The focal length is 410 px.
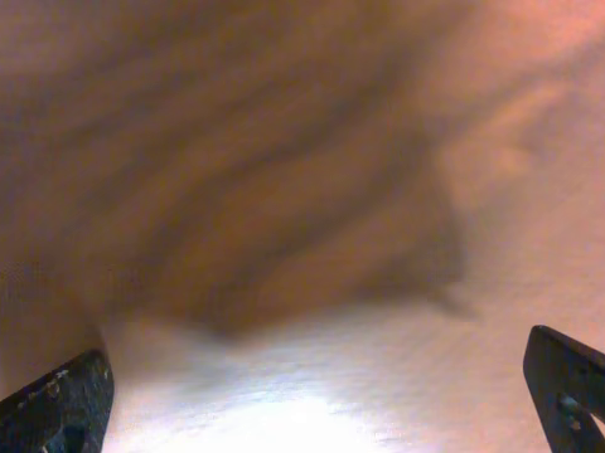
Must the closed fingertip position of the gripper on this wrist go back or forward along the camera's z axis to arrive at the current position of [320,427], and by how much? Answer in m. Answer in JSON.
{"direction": "forward", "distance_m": 0.019}

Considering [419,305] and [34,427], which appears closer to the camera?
[34,427]

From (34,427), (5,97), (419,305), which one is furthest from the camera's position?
(419,305)

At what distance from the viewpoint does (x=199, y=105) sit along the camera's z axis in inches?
3.98

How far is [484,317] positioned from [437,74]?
7.2 centimetres

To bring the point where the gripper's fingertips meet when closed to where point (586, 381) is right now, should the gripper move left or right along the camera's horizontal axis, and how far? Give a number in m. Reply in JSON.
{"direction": "right", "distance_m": 0.051}

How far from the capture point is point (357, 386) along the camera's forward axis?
11.5cm

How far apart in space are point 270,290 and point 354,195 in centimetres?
3.4

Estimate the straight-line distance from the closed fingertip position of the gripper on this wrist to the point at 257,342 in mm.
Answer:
18

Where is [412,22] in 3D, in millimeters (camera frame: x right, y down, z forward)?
(30, -56, 111)

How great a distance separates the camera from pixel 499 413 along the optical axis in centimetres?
12.6

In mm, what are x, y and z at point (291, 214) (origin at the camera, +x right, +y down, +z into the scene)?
(-3, -3, 108)

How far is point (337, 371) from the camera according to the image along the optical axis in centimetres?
11.3

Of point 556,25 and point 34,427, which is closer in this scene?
point 34,427

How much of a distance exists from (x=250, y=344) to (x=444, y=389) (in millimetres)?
60

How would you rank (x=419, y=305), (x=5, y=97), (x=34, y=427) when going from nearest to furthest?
(x=34, y=427)
(x=5, y=97)
(x=419, y=305)

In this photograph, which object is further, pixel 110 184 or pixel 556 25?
pixel 556 25

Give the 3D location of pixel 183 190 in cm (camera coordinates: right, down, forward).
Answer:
(-3.0, -0.9, 10.2)

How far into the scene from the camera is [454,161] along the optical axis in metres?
0.116

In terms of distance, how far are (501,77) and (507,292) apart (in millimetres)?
63

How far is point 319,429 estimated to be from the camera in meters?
0.113

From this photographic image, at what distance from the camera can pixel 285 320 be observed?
0.110m

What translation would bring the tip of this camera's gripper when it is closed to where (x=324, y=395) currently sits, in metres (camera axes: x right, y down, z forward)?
(0.006, 0.012, 0.018)

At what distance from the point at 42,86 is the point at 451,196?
0.109m

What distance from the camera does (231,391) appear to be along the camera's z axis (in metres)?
0.108

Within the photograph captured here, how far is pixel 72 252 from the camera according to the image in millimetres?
98

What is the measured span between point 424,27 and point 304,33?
0.034 meters
